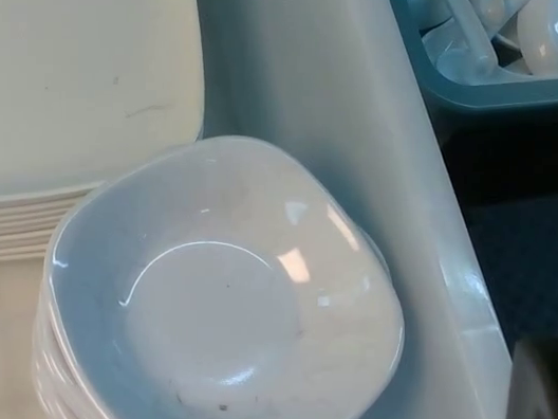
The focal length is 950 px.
What depth does the camera see the point at <414, 12> at? Use inches. No need to be exact.

22 inches

What depth does the camera see the point at <315, 364> at? Use inches. No need to be exact.

15 inches

What depth does the camera see the point at <3, 397> at? Use inches. No need to be exact.

18 inches

What depth does the camera see the point at <118, 398> at? Use inches. No need to be exact.

13 inches

What depth does the camera see the point at <42, 399> at? Use inches. No need to be exact.

15 inches

What depth does the camera see the point at <144, 192> at? Use inches. No need to be exact.

15 inches

Distance from the point at <3, 397> to the point at <259, 322>? Use inches. No need to be exact.

6 inches

